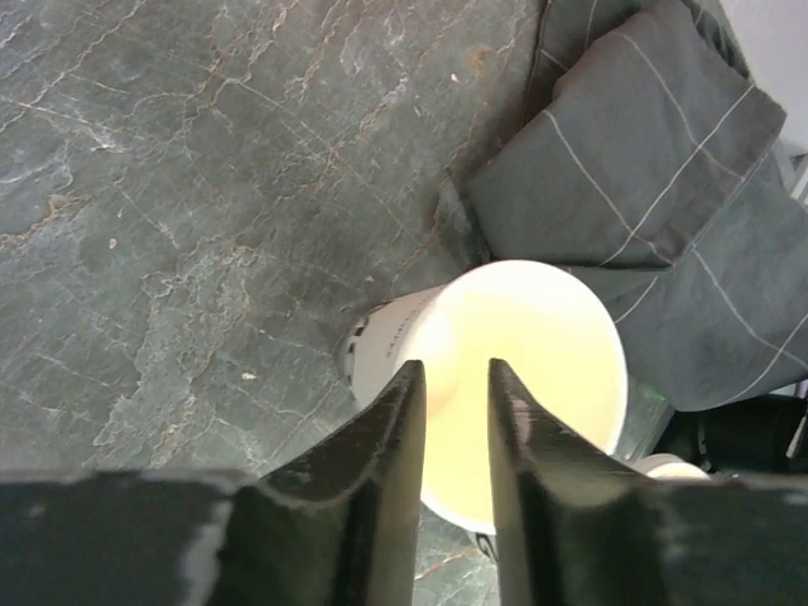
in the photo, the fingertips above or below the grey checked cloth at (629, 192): below
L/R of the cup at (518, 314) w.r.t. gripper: right
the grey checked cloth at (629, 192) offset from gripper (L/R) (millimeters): right by 96
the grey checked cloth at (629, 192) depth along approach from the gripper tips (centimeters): 16.1
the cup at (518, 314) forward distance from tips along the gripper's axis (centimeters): 4.7
